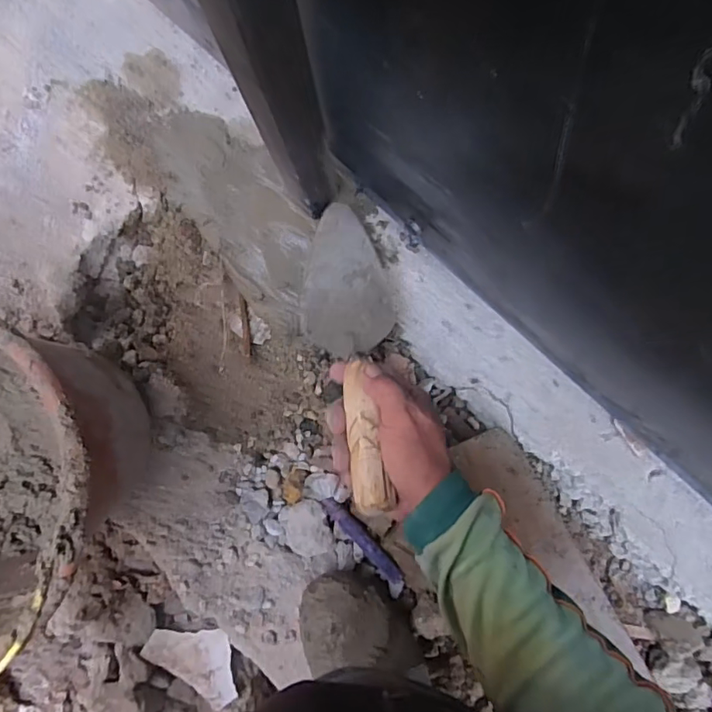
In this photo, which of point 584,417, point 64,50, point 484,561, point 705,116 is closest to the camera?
point 484,561

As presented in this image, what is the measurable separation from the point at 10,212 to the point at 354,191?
39.3 centimetres

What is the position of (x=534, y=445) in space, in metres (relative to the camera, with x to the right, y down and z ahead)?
(0.185, 0.093, 0.546)

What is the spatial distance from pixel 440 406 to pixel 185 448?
287 millimetres

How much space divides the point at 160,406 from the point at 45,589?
0.230 metres

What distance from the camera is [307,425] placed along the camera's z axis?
586 mm

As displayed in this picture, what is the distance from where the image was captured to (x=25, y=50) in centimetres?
60.1

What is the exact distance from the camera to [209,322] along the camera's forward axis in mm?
609

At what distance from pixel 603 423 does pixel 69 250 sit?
60.7 cm

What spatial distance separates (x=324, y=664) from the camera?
503 mm

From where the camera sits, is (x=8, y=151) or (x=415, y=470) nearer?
(x=415, y=470)

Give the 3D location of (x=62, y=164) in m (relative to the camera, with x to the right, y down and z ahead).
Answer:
(-0.332, -0.217, 0.595)

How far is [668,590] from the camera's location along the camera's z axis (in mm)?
538

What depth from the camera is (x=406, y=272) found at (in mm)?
564

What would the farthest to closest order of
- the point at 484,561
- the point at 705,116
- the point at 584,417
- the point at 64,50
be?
the point at 64,50
the point at 584,417
the point at 705,116
the point at 484,561

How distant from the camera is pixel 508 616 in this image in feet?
1.159

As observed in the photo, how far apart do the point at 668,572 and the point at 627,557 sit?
0.125 ft

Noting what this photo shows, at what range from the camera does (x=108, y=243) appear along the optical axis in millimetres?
612

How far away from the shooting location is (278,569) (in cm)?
57.1

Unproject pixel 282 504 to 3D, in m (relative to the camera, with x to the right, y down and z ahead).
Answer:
(-0.080, 0.163, 0.576)

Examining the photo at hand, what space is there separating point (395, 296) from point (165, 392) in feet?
0.889

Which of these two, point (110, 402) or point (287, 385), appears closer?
point (110, 402)

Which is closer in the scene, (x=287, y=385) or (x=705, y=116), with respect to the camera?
(x=705, y=116)
